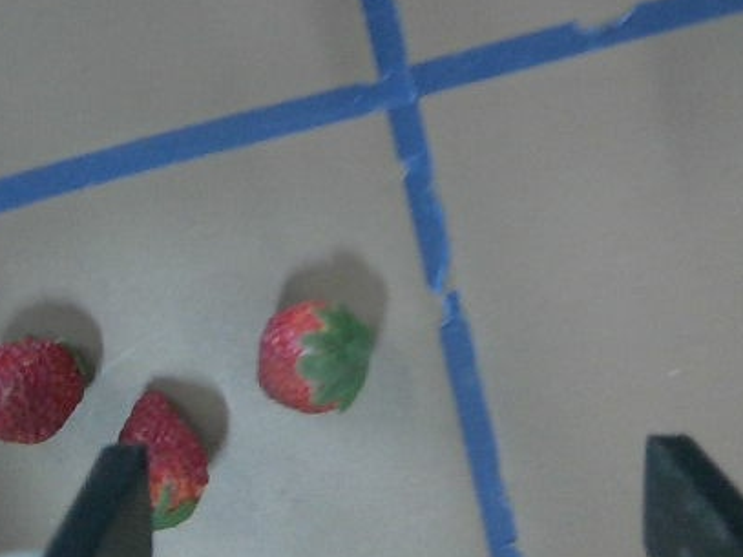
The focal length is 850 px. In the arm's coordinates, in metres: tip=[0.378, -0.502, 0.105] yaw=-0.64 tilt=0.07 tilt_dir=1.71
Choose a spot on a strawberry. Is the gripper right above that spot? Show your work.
Strawberry: at (314, 346)
Spot straight below the gripper: (387, 327)
Gap right in the image ≈ -0.020 m
Gap up in the image ≈ 0.002 m
Image right, in the arm's axes = (cos(yaw), sin(yaw)) = (cos(-0.64), sin(-0.64)) = (0.802, -0.597)
Image up, in the arm's axes = (-sin(yaw), cos(yaw)) = (0.597, 0.802)
Move = gap right * image right + gap up * image up = -0.020 * (0.802, -0.597) + 0.002 * (0.597, 0.802) = (-0.015, 0.014) m
New position = tip + move = (0.378, -0.502) + (-0.015, 0.014) = (0.363, -0.488) m
Length of the move = sqrt((-0.015)^2 + 0.014^2) = 0.021 m
Lined up (within 0.02 m)? 0.021 >= 0.02, so no
